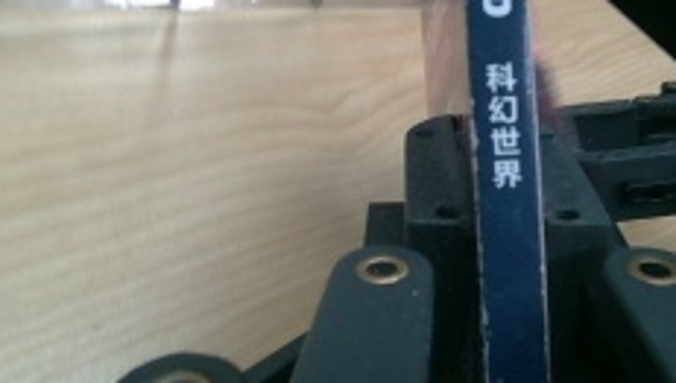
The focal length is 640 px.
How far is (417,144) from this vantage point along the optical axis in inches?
4.23

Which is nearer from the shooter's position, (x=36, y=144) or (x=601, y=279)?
(x=601, y=279)

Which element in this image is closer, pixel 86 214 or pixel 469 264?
pixel 469 264

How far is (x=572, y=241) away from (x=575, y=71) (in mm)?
389

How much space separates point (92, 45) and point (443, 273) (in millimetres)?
236

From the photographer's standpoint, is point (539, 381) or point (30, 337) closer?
point (539, 381)

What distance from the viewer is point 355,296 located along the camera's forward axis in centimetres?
7.0

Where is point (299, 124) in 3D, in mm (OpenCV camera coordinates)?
(-16, -31, 288)

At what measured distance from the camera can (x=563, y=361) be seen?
7.8 centimetres

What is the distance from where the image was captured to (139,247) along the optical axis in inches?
8.47

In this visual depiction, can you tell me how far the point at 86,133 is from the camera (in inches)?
9.44

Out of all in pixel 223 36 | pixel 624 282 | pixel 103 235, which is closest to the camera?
pixel 624 282

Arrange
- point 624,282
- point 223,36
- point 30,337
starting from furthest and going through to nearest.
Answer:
point 223,36
point 30,337
point 624,282

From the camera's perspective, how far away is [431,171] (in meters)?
0.10

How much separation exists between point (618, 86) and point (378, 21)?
0.20m

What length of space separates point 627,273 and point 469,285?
20 mm

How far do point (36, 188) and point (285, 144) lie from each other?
97mm

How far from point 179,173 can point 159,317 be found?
60mm

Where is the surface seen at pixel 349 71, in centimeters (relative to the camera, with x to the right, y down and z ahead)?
(0.7, -6.2, 32.8)

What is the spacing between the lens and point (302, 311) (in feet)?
0.74

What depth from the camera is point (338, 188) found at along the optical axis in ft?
0.89

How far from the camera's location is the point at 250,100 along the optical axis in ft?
0.94

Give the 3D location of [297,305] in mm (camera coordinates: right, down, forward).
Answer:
(-13, 39, 225)
